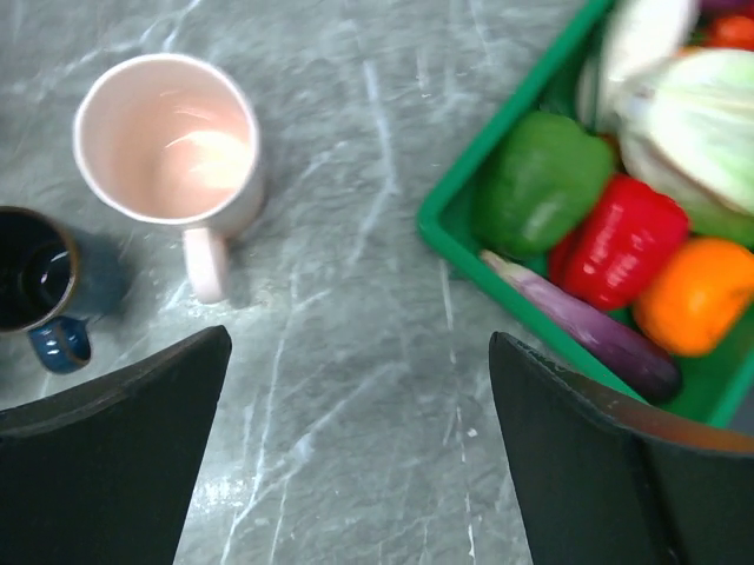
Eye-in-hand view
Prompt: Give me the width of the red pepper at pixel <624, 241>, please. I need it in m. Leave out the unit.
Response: 0.083

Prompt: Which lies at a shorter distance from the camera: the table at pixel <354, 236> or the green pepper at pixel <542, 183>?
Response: green pepper

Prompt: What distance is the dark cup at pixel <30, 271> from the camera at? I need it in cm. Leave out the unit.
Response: 27.5

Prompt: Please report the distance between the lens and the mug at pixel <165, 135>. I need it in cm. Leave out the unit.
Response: 29.4

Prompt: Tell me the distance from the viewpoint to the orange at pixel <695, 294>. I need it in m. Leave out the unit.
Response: 0.297

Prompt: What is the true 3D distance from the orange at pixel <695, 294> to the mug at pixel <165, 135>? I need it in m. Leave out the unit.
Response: 0.358

